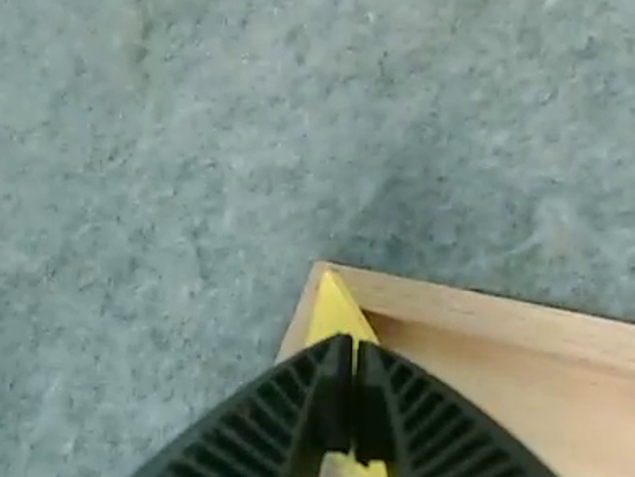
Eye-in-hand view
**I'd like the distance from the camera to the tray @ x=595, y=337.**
14.5 cm.

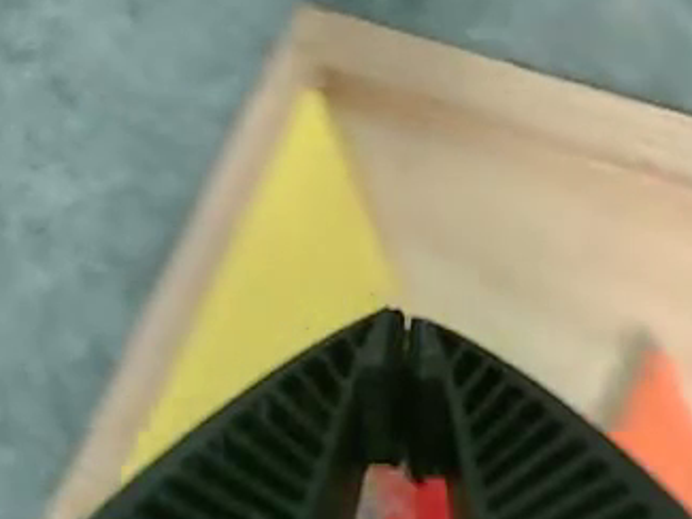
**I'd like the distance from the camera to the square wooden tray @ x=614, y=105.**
15.3 cm.

